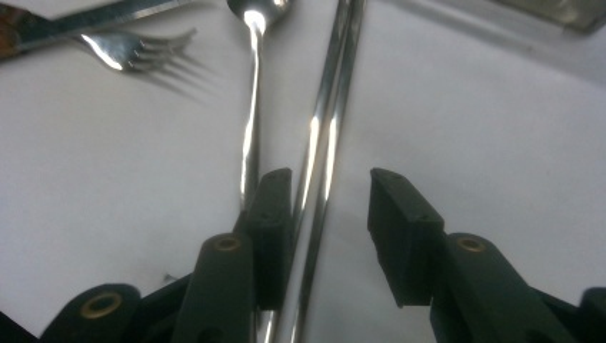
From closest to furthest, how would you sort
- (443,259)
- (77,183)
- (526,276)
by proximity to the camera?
1. (443,259)
2. (526,276)
3. (77,183)

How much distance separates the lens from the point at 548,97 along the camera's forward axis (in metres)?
0.144

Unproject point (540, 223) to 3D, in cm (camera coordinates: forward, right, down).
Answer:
(12.9, 10.0, 2.2)

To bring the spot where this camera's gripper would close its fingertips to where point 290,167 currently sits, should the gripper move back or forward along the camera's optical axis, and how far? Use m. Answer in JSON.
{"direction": "forward", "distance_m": 0.030}

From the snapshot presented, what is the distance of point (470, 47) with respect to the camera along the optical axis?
154 mm

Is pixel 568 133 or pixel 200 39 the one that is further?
pixel 200 39

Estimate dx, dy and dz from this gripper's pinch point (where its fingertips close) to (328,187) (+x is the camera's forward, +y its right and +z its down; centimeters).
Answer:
(2.6, 0.2, 0.1)

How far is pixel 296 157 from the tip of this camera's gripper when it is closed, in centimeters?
3.5

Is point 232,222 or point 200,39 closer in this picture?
point 232,222

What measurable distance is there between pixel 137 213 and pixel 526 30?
0.208 metres

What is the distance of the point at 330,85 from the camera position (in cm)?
15.2

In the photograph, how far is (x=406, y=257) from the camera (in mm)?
72

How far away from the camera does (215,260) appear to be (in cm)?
6.3

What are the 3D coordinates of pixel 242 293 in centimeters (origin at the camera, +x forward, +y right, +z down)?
(5.4, -1.1, 2.1)

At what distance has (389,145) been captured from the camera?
14.2cm

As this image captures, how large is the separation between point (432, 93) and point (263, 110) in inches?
3.21

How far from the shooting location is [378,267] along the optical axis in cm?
12.8

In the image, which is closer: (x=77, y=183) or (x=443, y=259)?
(x=443, y=259)

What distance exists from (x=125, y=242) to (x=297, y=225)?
7.7 cm

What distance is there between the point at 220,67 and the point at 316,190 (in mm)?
81

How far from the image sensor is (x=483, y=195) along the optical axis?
0.439 feet

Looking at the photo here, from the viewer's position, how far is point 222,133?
148 millimetres

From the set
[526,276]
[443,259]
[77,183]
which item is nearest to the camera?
[443,259]

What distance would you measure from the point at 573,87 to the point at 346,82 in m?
0.106

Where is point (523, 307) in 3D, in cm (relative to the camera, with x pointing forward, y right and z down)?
(5.0, 3.6, 2.2)

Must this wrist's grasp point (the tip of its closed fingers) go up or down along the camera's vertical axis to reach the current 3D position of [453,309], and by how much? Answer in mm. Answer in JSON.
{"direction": "down", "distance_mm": 20}
